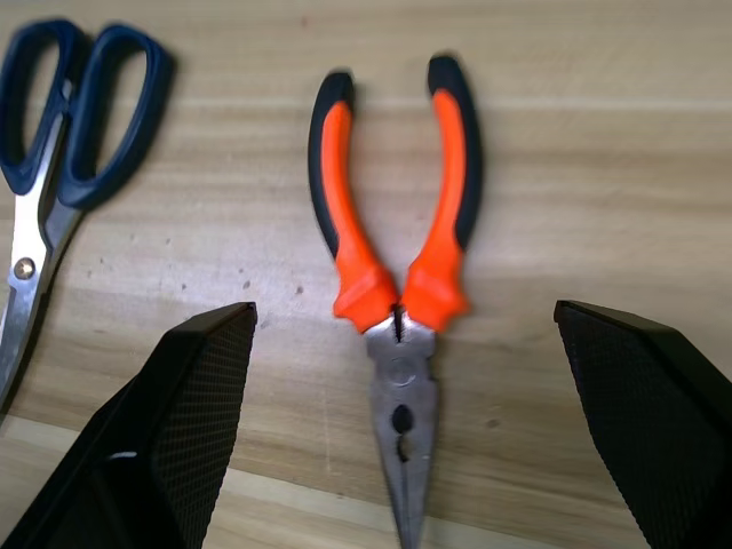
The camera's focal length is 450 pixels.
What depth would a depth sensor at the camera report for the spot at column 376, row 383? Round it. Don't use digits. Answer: fourteen centimetres
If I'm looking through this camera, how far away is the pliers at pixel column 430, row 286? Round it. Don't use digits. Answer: fourteen centimetres
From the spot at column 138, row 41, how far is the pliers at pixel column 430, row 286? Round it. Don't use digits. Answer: sixteen centimetres
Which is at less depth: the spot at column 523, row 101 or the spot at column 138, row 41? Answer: the spot at column 523, row 101
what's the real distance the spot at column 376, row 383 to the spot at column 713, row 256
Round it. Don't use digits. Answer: eleven centimetres
